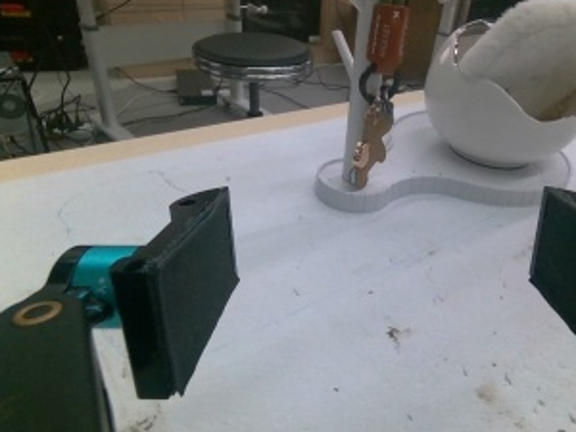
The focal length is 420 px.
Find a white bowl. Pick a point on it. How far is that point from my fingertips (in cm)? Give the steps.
Where the fingertips would meet: pixel (383, 236), depth ≈ 11.4 cm
White bowl: pixel (484, 125), depth ≈ 31.9 cm
Ahead = object depth - fingertip depth = 31.9 - 11.4 = 20.5 cm
Right of the fingertips ≈ 9.5 cm
Down from the fingertips ≈ -7.2 cm
Total distance = sqrt(ahead^2 + right^2 + down^2) = sqrt(20.5^2 + 9.5^2 + (-7.2)^2) = 23.7 cm
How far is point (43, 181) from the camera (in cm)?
29.4
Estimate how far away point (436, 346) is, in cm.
21.0
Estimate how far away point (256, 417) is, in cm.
17.1
